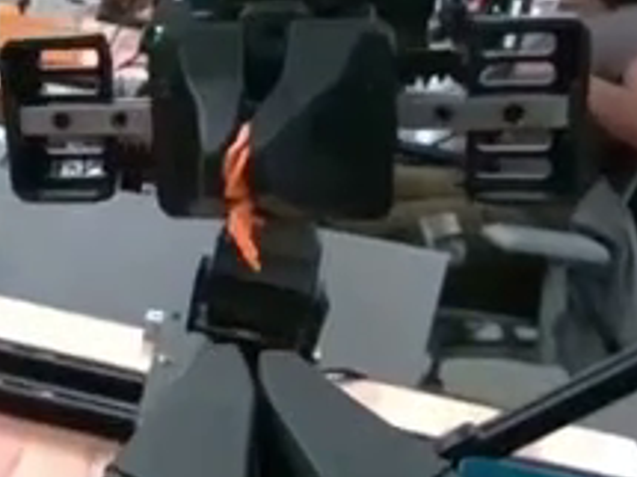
[request] how far away is the point at (582, 327) from the camera in this shot
A rough figure will do.
[reply] 2.00 meters
[request] how far away is the point at (45, 93) from the camera in this shot
A rough figure will do.
[reply] 0.32 meters
[request] how far away is the point at (508, 63) from the camera in this shot
A rough figure will do.
[reply] 0.30 meters
[request] how far away is the point at (51, 250) from the camera in this shot
A rough figure will do.
[reply] 1.60 meters
[request] how far away is the point at (342, 78) from the camera in this shot
A rough figure will do.
[reply] 0.28 meters
